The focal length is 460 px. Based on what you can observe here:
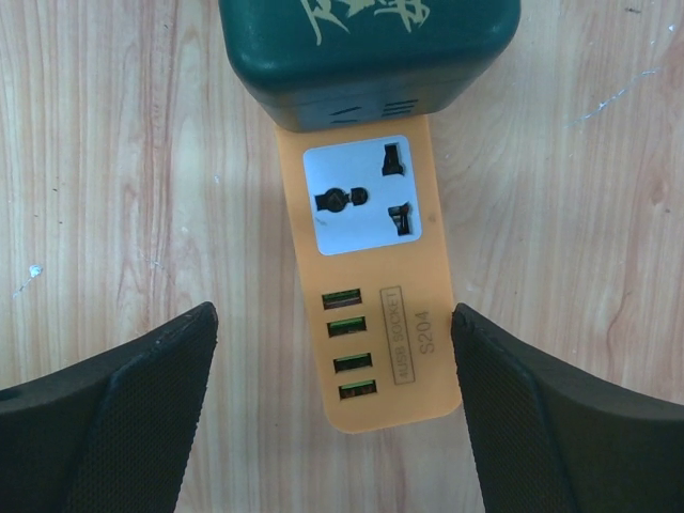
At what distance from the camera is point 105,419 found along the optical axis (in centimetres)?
8.3

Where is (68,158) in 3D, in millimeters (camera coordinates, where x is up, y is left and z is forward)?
(36, 101, 170)

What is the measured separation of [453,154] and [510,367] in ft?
0.345

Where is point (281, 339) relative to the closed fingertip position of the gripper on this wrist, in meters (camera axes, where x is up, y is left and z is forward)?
(-0.014, 0.021, 0.032)

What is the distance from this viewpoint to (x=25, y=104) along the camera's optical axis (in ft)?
0.548

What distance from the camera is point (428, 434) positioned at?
0.189 m

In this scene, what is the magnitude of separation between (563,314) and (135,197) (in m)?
0.175

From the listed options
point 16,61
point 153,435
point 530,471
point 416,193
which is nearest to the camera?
point 530,471

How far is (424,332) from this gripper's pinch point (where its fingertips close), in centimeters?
3.1

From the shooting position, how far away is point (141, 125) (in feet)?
0.557

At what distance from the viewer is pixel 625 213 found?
0.183 meters

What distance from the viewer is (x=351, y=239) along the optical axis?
0.144m

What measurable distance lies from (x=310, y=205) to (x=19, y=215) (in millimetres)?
114

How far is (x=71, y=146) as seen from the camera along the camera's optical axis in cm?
17.0

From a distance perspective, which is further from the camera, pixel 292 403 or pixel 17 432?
pixel 292 403

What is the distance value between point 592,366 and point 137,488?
6.87 inches

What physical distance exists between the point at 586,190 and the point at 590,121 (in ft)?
0.089

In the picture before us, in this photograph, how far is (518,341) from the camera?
10.6cm

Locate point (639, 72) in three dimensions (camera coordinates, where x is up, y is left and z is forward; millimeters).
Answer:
(73, -117, 177)

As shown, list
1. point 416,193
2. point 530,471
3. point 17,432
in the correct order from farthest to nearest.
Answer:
point 416,193 > point 530,471 > point 17,432

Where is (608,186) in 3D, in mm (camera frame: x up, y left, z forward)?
(28, -107, 181)

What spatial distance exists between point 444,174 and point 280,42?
0.107 metres

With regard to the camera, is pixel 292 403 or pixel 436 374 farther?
pixel 292 403

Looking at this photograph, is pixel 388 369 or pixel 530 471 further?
pixel 388 369

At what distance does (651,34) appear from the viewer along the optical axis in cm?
17.5

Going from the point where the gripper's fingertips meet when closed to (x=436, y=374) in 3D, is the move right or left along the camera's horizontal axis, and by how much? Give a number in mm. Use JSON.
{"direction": "right", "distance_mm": 35}

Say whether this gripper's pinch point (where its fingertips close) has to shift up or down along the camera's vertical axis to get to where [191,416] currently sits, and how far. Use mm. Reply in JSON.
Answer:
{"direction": "down", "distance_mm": 25}
